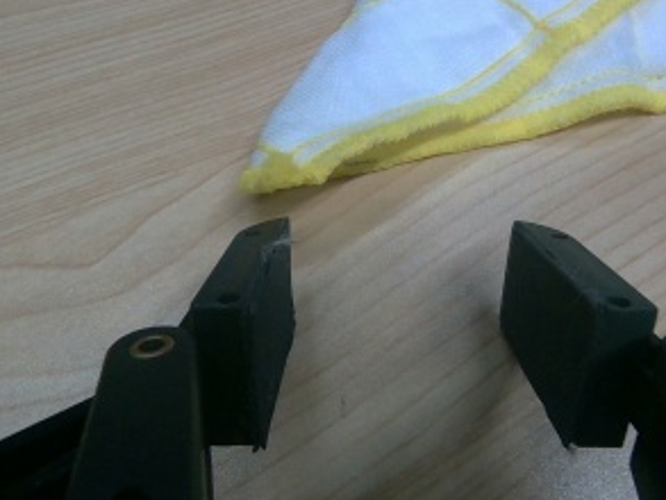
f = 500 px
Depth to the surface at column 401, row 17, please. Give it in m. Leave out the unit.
0.138
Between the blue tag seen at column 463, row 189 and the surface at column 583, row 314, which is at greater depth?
not found
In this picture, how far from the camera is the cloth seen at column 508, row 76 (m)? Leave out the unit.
0.130
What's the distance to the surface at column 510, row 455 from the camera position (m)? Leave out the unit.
0.094
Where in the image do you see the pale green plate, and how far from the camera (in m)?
not visible
